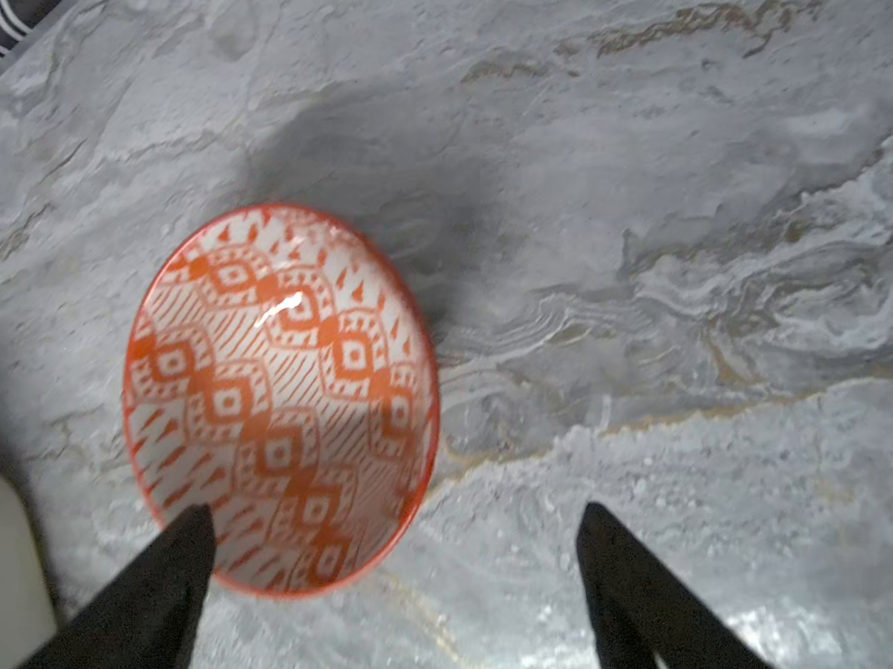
How far does the hand have to reach forward to get level with the orange-patterned bowl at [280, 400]? Write numbers in words.

Nine centimetres

For the next grasp on the orange-patterned bowl, shift left or shift right?

Left

